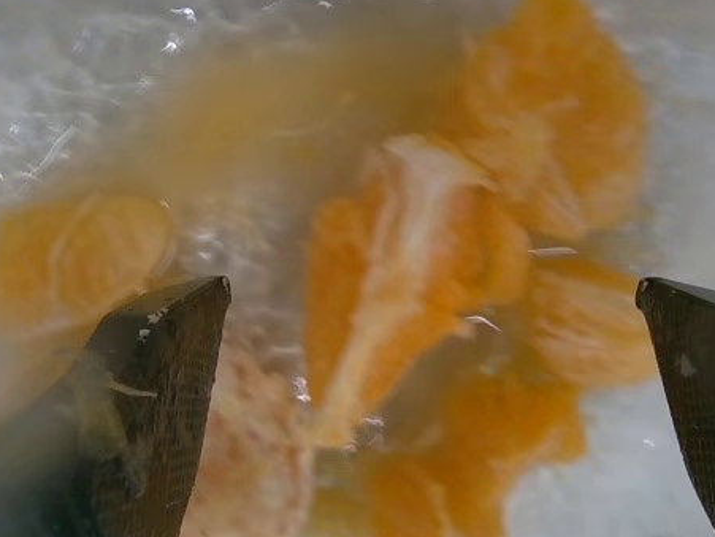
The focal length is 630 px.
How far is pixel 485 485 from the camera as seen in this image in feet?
0.390

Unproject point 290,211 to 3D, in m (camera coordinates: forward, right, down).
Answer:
(0.111, -0.012, -0.010)

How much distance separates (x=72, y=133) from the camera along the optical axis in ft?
0.352

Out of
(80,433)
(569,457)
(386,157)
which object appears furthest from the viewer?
(569,457)

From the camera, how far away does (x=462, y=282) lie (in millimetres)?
105

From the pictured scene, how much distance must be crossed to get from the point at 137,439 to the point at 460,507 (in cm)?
7.3

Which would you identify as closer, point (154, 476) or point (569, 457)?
point (154, 476)

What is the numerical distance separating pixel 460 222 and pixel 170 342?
0.160 feet

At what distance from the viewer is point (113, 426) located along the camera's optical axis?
0.062 m

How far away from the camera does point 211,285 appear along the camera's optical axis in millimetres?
104

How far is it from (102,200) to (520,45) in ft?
0.249

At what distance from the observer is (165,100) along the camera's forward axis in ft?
0.355

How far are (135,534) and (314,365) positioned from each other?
0.045 metres

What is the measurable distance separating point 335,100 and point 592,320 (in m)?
0.061

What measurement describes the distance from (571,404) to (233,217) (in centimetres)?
7.5

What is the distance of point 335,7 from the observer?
0.337 ft

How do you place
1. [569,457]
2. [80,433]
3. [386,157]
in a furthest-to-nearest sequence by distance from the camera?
[569,457] > [386,157] > [80,433]

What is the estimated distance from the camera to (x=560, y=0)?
10.1 cm

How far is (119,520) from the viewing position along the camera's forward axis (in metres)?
0.063

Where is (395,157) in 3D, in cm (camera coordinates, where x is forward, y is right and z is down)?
(9.6, 0.6, -1.7)

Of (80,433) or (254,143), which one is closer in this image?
(80,433)

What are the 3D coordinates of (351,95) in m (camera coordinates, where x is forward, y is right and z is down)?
(0.110, -0.001, -0.031)

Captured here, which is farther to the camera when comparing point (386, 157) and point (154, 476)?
point (386, 157)
